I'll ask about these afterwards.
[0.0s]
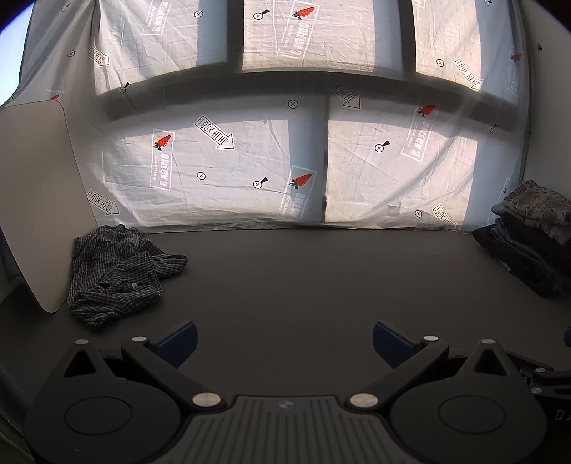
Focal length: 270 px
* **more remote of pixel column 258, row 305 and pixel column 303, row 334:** pixel column 258, row 305
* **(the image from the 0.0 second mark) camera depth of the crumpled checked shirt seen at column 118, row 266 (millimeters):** 658
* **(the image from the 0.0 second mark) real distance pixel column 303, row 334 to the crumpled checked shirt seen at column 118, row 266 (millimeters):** 551
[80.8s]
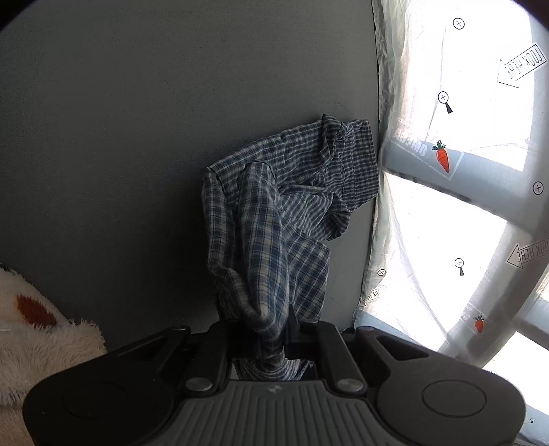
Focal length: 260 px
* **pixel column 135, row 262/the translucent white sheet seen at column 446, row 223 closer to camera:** pixel column 135, row 262
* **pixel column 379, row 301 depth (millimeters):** 872
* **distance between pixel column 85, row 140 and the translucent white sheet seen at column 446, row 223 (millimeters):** 698
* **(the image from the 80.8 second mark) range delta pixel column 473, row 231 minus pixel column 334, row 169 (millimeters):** 74
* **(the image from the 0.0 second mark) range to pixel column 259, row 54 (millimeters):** 617
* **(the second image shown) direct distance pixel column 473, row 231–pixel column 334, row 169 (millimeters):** 395
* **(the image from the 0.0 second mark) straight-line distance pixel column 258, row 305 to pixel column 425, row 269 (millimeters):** 453
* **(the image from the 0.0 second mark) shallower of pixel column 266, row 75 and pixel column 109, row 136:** pixel column 266, row 75
